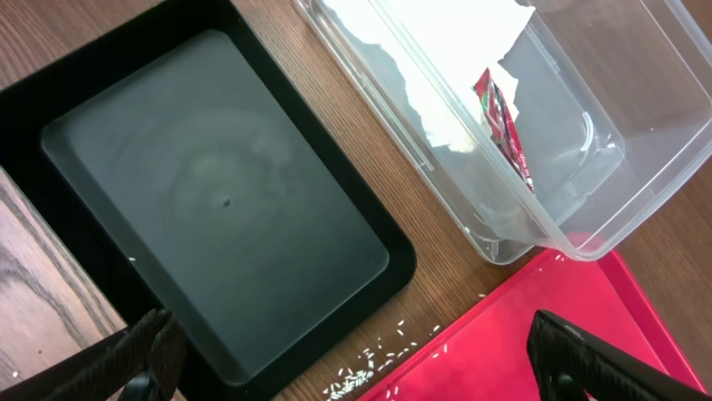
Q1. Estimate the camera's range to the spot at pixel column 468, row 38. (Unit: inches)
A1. The spot at pixel column 468, row 38 sits about 13.2 inches away.

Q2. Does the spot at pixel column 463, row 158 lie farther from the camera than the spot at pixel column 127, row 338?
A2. Yes

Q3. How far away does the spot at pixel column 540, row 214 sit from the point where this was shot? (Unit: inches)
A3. The camera is 8.9 inches from the spot at pixel column 540, row 214.

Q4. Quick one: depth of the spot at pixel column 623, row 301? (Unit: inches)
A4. Depth: 13.7 inches.

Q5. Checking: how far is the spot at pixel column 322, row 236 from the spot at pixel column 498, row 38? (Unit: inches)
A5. Just about 9.8 inches.

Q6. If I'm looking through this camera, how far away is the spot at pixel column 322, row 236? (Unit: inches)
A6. Around 11.9 inches.

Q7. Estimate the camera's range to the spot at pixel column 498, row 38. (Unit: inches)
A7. 13.4 inches or so.

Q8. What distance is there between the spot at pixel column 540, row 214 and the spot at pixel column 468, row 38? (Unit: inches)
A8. 7.6 inches or so.

